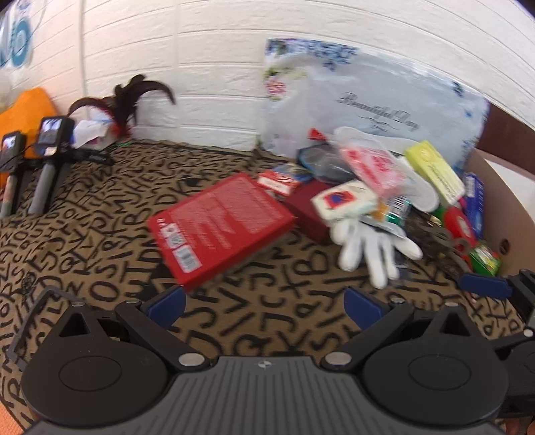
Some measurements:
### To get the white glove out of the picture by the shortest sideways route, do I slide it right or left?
right

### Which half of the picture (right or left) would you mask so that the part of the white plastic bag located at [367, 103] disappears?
right

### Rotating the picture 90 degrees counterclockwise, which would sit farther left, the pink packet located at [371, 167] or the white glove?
the pink packet

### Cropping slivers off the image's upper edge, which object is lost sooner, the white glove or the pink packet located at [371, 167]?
the pink packet

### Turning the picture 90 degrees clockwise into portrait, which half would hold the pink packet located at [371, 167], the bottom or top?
bottom

